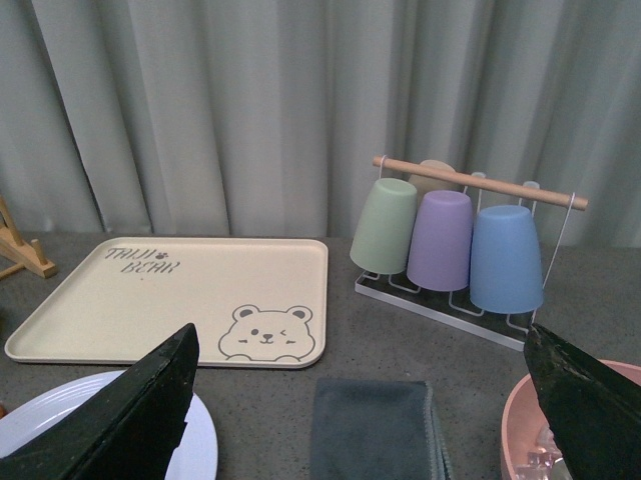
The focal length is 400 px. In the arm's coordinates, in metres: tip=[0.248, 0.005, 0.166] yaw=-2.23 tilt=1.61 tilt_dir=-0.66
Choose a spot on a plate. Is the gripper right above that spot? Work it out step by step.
Plate: at (194, 460)
Spot straight below the gripper: below the picture
Gap right in the picture ≈ -0.123 m
Gap up in the picture ≈ 0.135 m
Picture right, in the arm's axes = (cos(yaw), sin(yaw)) = (cos(-2.23), sin(-2.23)) = (-0.612, -0.790)
Picture up, in the arm's axes = (-sin(yaw), cos(yaw)) = (0.790, -0.612)
Move = gap right × picture right + gap up × picture up = -0.123 × (-0.612, -0.790) + 0.135 × (0.790, -0.612) = (0.182, 0.015) m
Goal = tip + move = (0.248, 0.005) + (0.182, 0.015) = (0.430, 0.020) m
Length of the move = √(0.182² + 0.015²) = 0.183 m
Lined up (within 0.02 m)? 0.183 ≥ 0.02, so no
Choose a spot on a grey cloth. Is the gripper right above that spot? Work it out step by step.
Grey cloth: at (375, 429)
Spot straight below the gripper: below the picture
Gap right in the picture ≈ 0.036 m
Gap up in the picture ≈ 0.174 m
Picture right, in the arm's axes = (cos(yaw), sin(yaw)) = (cos(-2.23), sin(-2.23)) = (-0.612, -0.790)
Picture up, in the arm's axes = (-sin(yaw), cos(yaw)) = (0.790, -0.612)
Move = gap right × picture right + gap up × picture up = 0.036 × (-0.612, -0.790) + 0.174 × (0.790, -0.612) = (0.115, -0.135) m
Goal = tip + move = (0.248, 0.005) + (0.115, -0.135) = (0.363, -0.130) m
Length of the move = √(0.115² + (-0.135)²) = 0.177 m
Lined up (within 0.02 m)? 0.177 ≥ 0.02, so no
